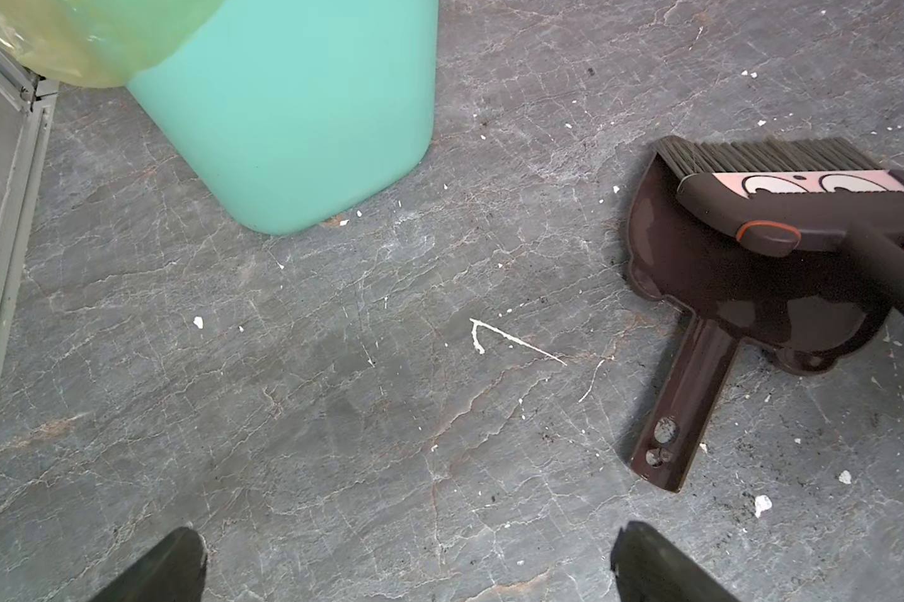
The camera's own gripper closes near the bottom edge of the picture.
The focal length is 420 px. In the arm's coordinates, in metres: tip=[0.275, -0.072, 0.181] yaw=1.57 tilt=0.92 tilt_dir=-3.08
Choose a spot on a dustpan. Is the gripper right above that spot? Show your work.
Dustpan: at (675, 250)
Going straight down, the gripper lands at: (428, 547)
Gap right in the picture ~ 0.179 m
Gap up in the picture ~ 0.173 m
Picture right, in the arm's axes = (cos(yaw), sin(yaw)) = (cos(1.57), sin(1.57)) = (0.001, 1.000)
Picture up, in the arm's axes = (-sin(yaw), cos(yaw)) = (-1.000, 0.001)
Move = gap right * picture right + gap up * picture up = 0.179 * (0.001, 1.000) + 0.173 * (-1.000, 0.001) = (-0.173, 0.179) m
Target = tip + move = (0.275, -0.072) + (-0.173, 0.179) = (0.102, 0.107) m
Length of the move = sqrt((-0.173)**2 + 0.179**2) = 0.249 m
Lined up (within 0.02 m)? 0.249 >= 0.02, so no
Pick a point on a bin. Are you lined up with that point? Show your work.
Bin: at (303, 106)
Going straight down, the gripper lands at: (428, 547)
Gap right in the picture ~ -0.061 m
Gap up in the picture ~ 0.209 m
Picture right, in the arm's axes = (cos(yaw), sin(yaw)) = (cos(1.57), sin(1.57)) = (0.001, 1.000)
Picture up, in the arm's axes = (-sin(yaw), cos(yaw)) = (-1.000, 0.001)
Move = gap right * picture right + gap up * picture up = -0.061 * (0.001, 1.000) + 0.209 * (-1.000, 0.001) = (-0.209, -0.061) m
Target = tip + move = (0.275, -0.072) + (-0.209, -0.061) = (0.066, -0.133) m
Length of the move = sqrt((-0.209)**2 + (-0.061)**2) = 0.218 m
Lined up (within 0.02 m)? 0.218 >= 0.02, so no
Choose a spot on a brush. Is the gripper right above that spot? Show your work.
Brush: at (807, 210)
Going straight down, the gripper lands at: (428, 547)
Gap right in the picture ~ 0.239 m
Gap up in the picture ~ 0.172 m
Picture right, in the arm's axes = (cos(yaw), sin(yaw)) = (cos(1.57), sin(1.57)) = (0.001, 1.000)
Picture up, in the arm's axes = (-sin(yaw), cos(yaw)) = (-1.000, 0.001)
Move = gap right * picture right + gap up * picture up = 0.239 * (0.001, 1.000) + 0.172 * (-1.000, 0.001) = (-0.172, 0.239) m
Target = tip + move = (0.275, -0.072) + (-0.172, 0.239) = (0.103, 0.167) m
Length of the move = sqrt((-0.172)**2 + 0.239**2) = 0.294 m
Lined up (within 0.02 m)? 0.294 >= 0.02, so no
